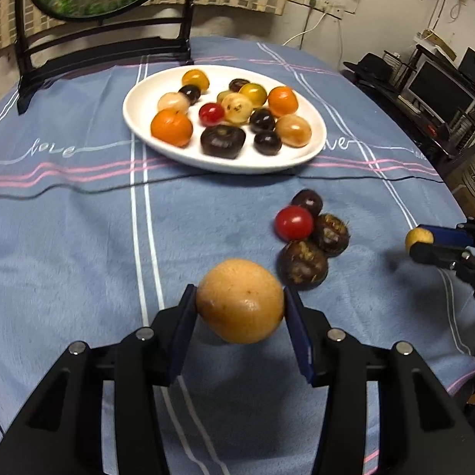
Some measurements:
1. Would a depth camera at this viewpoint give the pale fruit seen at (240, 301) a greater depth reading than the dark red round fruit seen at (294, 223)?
no
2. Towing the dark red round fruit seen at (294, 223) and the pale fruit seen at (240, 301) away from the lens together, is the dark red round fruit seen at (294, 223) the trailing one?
no
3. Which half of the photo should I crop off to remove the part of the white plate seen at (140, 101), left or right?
left
